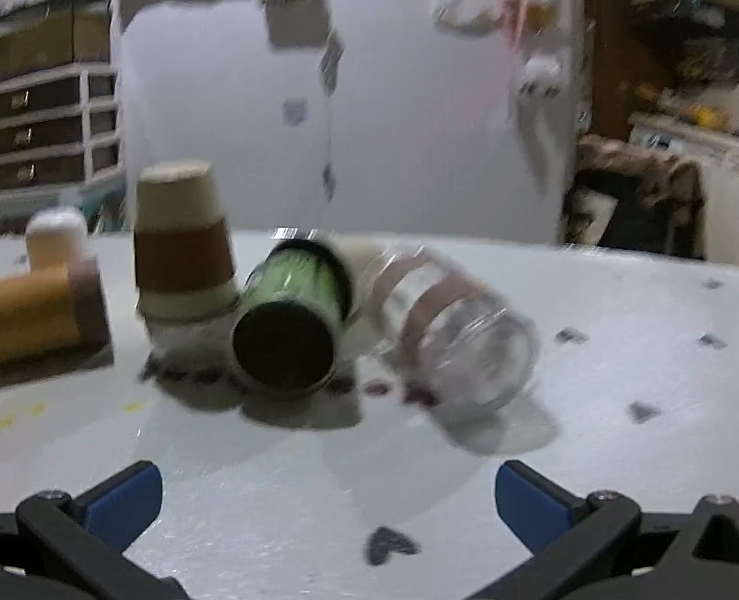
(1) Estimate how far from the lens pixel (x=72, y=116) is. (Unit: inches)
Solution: 39.6 inches
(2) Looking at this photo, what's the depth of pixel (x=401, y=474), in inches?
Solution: 11.0 inches
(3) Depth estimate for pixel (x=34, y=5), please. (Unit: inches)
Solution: 36.1 inches
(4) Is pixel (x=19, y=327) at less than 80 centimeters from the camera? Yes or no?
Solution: yes
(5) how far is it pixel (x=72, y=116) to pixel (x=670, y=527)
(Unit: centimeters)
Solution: 127.5 centimeters
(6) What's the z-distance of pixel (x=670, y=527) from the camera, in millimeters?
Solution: 76 millimeters
